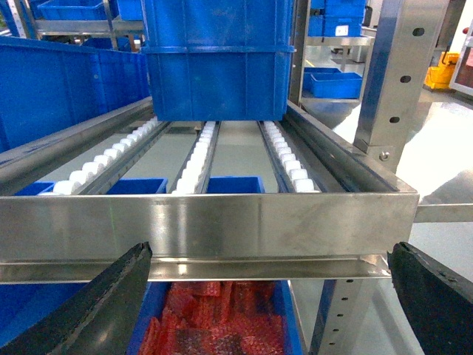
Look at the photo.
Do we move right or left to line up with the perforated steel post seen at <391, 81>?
Right.
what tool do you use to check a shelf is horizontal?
a spirit level
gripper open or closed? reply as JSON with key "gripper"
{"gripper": "open"}
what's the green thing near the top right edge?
There's no green thing there; it's yellow-orange, and I can't tell what it is.
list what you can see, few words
metal frame, white roller tracks, blue bins, steel posts, red textured item, gripper fingers
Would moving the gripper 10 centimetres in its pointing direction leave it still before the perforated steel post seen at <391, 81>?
Yes.
